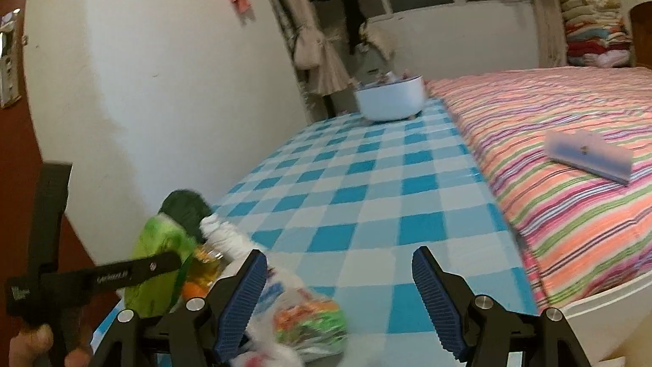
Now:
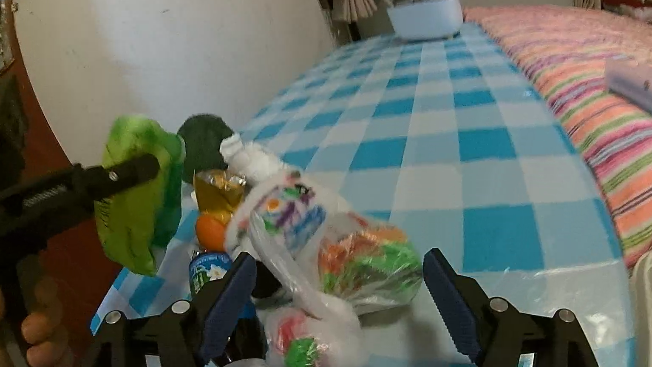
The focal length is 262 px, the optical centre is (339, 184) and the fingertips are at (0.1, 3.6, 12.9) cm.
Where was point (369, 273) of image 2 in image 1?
[309, 331]
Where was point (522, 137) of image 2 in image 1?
[455, 219]
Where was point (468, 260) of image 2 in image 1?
[392, 325]
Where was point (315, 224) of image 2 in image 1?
[274, 296]
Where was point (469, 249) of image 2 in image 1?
[394, 317]
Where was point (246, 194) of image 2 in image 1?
[222, 268]
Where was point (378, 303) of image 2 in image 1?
[316, 353]
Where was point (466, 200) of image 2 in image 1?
[397, 278]
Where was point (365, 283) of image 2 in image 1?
[306, 338]
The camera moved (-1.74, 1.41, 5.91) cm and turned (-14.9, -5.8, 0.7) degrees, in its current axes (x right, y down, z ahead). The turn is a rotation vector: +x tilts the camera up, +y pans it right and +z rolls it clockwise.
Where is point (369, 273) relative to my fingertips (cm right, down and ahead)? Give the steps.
Match in image 1: (309, 331)
Lens distortion: too large to triangulate
Estimated depth ≈ 11.8 cm
Right of the camera ≈ 1.4 cm
Down from the camera ≈ 4.2 cm
From the fingertips = (right, down, depth) - fingertips = (1.4, 4.2, 11.8) - (0.1, 3.6, 12.9) = (1.3, 0.6, -1.1) cm
Between the fingers? yes
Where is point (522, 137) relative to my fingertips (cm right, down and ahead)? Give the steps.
Match in image 1: (455, 219)
Lens distortion: too large to triangulate
Estimated depth ≈ 21.0 cm
Right of the camera ≈ 18.1 cm
Down from the camera ≈ -4.7 cm
From the fingertips = (right, down, depth) - fingertips = (18.1, -4.7, 21.0) - (0.1, 3.6, 12.9) = (18.0, -8.3, 8.1) cm
Between the fingers? no
